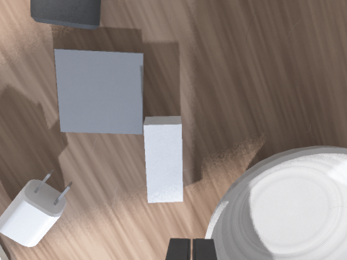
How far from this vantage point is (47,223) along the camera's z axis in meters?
0.19

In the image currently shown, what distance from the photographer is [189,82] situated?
0.19m

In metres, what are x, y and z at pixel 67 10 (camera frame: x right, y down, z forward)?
(-0.050, -0.057, 0.163)

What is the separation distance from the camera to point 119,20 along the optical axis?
0.18 m

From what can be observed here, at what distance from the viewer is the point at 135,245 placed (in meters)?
0.23

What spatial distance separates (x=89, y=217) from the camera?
0.22 meters

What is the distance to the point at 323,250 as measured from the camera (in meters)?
0.22

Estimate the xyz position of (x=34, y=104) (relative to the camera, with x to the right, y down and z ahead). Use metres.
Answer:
(-0.078, -0.015, 0.194)

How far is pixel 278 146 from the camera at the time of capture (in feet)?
0.67

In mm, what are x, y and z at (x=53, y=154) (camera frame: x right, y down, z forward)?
(-71, 15, 204)

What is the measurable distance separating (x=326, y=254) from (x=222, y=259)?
0.07 metres

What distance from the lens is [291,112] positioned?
7.74 inches

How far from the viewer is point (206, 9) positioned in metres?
0.18

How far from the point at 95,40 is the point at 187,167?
0.298 feet

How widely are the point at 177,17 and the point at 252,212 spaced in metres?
0.13
